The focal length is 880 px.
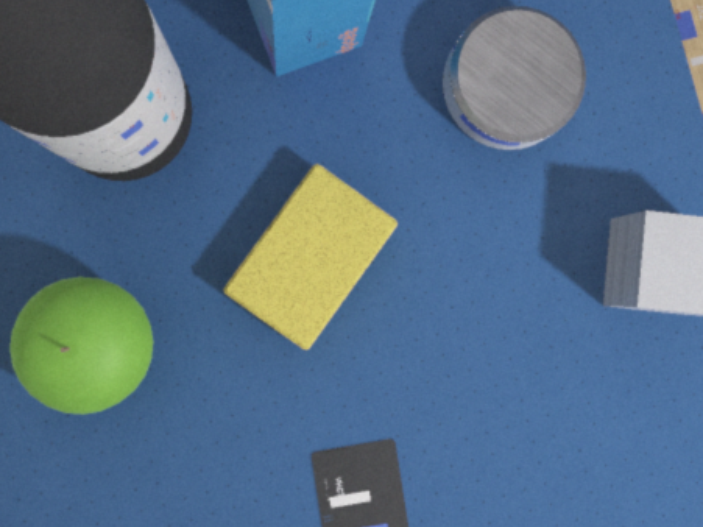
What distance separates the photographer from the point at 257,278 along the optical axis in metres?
0.532

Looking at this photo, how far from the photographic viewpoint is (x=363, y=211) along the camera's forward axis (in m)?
0.538

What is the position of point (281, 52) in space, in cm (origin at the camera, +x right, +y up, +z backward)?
(-4.0, 12.2, -50.9)

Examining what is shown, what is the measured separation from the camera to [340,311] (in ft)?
1.835

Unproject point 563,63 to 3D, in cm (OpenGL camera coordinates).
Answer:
(13.0, 12.3, -53.9)

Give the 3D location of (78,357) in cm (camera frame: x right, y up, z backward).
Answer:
(-14.7, -5.1, -47.6)

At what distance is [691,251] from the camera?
0.518m

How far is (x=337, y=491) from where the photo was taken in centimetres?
55.4

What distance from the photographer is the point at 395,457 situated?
55.8 cm

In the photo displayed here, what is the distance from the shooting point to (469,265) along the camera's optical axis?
56.6cm

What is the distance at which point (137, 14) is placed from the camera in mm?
357

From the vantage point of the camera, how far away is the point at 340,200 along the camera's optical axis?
537mm
